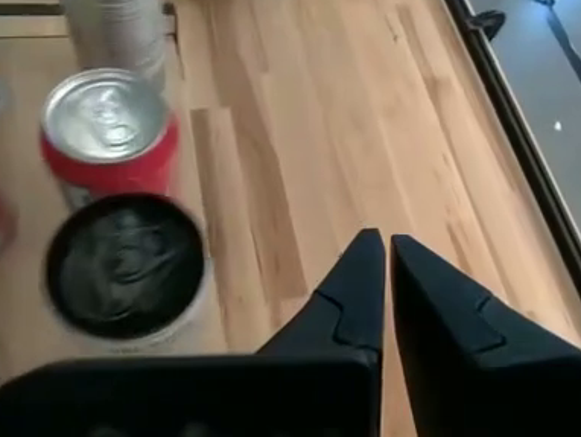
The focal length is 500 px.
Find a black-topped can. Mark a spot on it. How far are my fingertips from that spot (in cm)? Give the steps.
Where the fingertips would meet: pixel (399, 250), depth: about 10.9 cm
Black-topped can: pixel (126, 264), depth: about 17.4 cm
Forward = object depth - fingertip depth = 17.4 - 10.9 = 6.5 cm
Right of the fingertips: about -9.0 cm
Down from the fingertips: about 1.6 cm
Total distance = sqrt(forward^2 + right^2 + down^2) = sqrt(6.5^2 + (-9.0)^2 + 1.6^2) = 11.2 cm
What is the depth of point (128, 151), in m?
0.230
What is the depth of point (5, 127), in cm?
34.1
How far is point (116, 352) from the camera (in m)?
0.171
